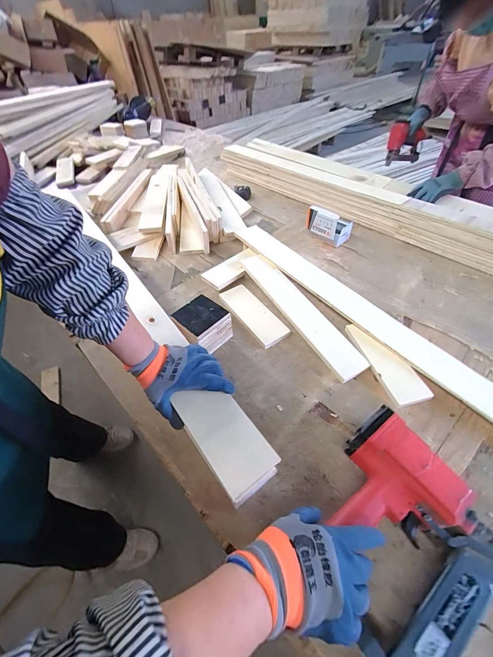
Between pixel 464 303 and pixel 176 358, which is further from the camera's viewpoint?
pixel 464 303

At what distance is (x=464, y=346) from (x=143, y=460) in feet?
3.64

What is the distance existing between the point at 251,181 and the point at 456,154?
73.5 cm

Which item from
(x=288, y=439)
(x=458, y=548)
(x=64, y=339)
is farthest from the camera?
(x=64, y=339)

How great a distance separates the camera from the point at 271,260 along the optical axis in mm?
756

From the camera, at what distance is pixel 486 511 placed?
0.40m

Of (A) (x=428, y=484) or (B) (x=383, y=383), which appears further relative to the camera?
(B) (x=383, y=383)

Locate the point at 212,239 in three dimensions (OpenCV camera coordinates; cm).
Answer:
(-10.4, -27.2, 86.1)

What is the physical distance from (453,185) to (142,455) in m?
1.44

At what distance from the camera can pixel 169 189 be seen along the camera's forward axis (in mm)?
1017

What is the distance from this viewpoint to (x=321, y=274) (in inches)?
27.94

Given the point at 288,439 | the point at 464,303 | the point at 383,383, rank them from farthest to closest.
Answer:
the point at 464,303 → the point at 383,383 → the point at 288,439

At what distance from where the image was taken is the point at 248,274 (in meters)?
0.74

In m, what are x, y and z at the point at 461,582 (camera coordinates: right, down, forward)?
(0.246, 0.291, 0.320)

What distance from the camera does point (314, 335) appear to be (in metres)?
0.60

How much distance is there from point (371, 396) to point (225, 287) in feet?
1.40

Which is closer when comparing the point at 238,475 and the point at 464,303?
the point at 238,475

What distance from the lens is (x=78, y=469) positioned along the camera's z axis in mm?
1035

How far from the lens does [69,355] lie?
1.47 m

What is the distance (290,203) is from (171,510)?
46.26 inches

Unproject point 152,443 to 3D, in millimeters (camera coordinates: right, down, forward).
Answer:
(-162, 200, 482)

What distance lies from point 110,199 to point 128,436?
88.7cm

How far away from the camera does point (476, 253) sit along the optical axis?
0.73m
